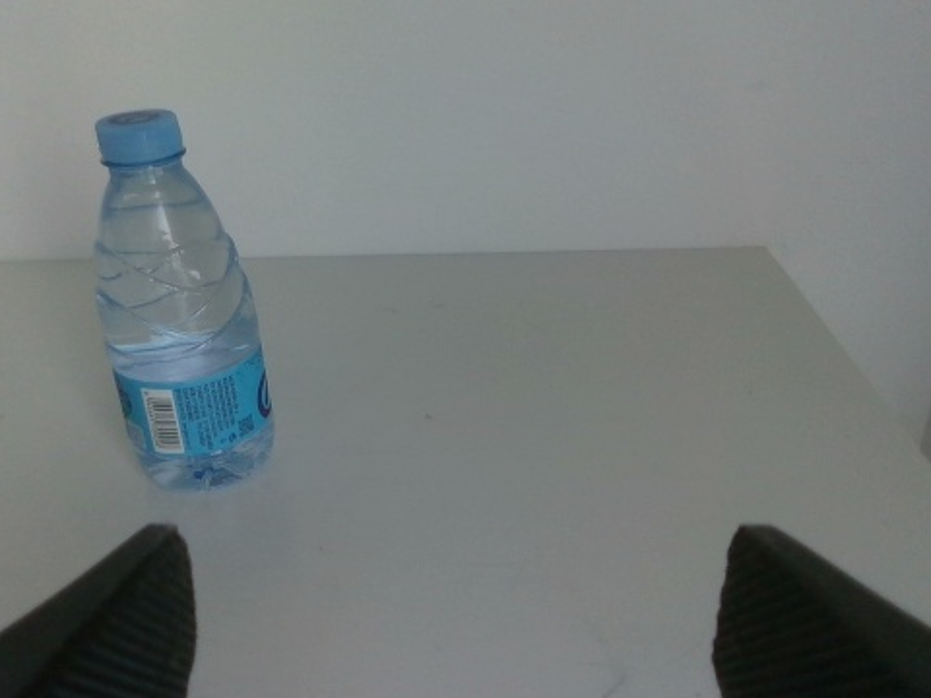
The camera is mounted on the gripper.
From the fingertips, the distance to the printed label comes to 28.3 cm.
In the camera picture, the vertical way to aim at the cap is up.
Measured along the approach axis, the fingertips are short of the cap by 24.0 cm.
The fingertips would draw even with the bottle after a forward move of 24.5 cm.
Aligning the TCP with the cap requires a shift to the left.
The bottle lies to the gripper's left.
